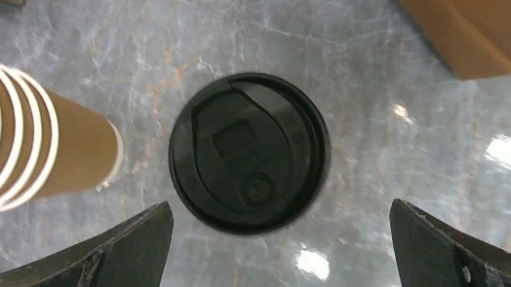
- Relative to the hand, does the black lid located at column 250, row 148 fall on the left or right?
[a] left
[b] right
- [a] left
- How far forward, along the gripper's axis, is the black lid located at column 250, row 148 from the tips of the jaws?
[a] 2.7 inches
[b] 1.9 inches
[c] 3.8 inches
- [b] 1.9 inches
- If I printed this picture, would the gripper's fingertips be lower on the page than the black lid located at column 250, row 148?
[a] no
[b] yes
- [b] yes
